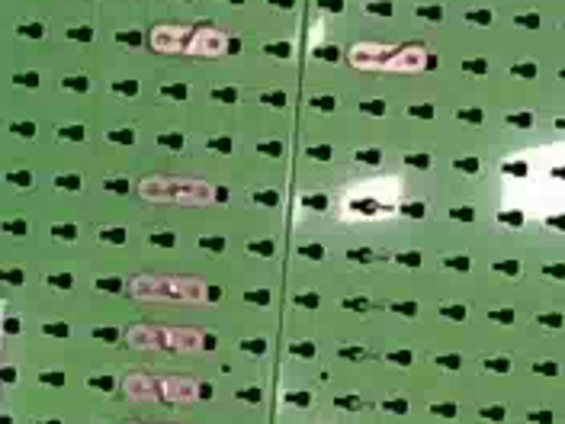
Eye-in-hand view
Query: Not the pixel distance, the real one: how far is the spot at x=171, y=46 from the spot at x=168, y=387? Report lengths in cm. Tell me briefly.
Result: The spot at x=171, y=46 and the spot at x=168, y=387 sit about 34.2 cm from each other.
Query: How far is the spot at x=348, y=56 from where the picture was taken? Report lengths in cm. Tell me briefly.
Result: From the lens, the spot at x=348, y=56 is about 72.8 cm away.
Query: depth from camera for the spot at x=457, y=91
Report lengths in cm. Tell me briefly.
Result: From the lens, the spot at x=457, y=91 is about 74.9 cm away.
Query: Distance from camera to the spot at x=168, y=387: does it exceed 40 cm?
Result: yes
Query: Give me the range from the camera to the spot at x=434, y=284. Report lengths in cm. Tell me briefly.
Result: The distance from the camera to the spot at x=434, y=284 is 74.2 cm.
